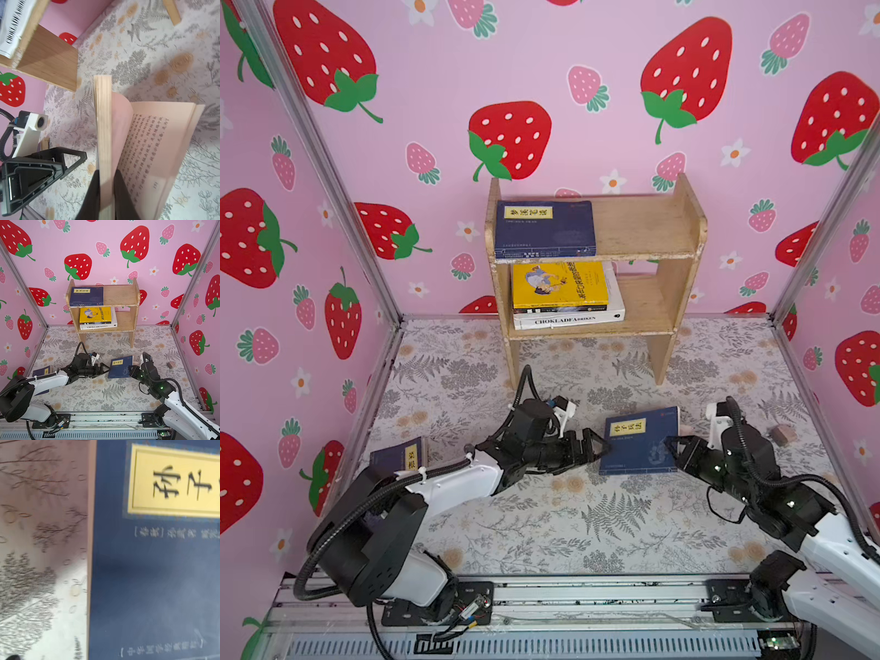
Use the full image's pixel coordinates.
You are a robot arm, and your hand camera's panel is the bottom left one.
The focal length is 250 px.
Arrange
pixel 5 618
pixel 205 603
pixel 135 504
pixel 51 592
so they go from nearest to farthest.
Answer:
pixel 135 504 → pixel 205 603 → pixel 5 618 → pixel 51 592

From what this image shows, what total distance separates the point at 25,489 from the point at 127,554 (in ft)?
0.287

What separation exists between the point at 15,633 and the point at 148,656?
86mm

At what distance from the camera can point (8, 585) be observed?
166mm

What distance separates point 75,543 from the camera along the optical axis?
0.657 ft

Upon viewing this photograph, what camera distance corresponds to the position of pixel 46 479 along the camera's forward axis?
0.586ft

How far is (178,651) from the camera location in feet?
0.461

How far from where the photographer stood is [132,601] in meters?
0.128

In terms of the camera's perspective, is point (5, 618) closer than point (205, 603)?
No

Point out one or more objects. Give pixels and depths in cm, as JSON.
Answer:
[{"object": "yellow title label", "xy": [209, 483], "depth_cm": 11.7}]

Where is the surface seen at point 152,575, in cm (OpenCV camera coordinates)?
(2.2, 1.2, 12.6)

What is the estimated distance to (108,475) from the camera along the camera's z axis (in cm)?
11.0

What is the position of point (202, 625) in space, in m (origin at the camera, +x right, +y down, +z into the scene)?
(0.054, 0.040, 0.139)

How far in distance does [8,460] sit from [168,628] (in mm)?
133

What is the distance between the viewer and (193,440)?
110mm

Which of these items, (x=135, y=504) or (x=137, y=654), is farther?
(x=137, y=654)

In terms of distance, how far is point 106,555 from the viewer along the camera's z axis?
0.395ft

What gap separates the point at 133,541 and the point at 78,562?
3.60 inches
